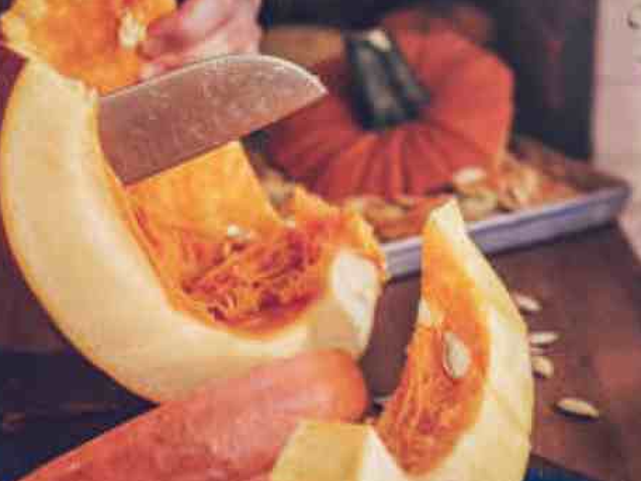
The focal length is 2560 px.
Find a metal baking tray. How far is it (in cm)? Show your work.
Location: (537, 217)
Endpoints: (387, 265), (626, 182)
Span in pixels = √((626 − 387)² + (265 − 182)²) = 253 px
Real span ≈ 16.9 cm
Distance = focal length × real span / span in pixels = 2560 × 16.9 / 253 = 171.0 cm
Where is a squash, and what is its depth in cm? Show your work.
Location: (163, 229)
Endpoints: (9, 10), (269, 360)
Span in pixels = √((269 − 9)² + (360 − 10)²) = 436 px
Real span ≈ 23.9 cm
Distance = focal length × real span / span in pixels = 2560 × 23.9 / 436 = 140.3 cm
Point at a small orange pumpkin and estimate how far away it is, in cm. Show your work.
Location: (404, 145)
Endpoints: (277, 166), (512, 86)
Span in pixels = √((512 − 277)² + (166 − 86)²) = 248 px
Real span ≈ 17.6 cm
Distance = focal length × real span / span in pixels = 2560 × 17.6 / 248 = 181.7 cm
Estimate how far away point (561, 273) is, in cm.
166.0
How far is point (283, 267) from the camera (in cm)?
146.6
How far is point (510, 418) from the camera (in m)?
1.292
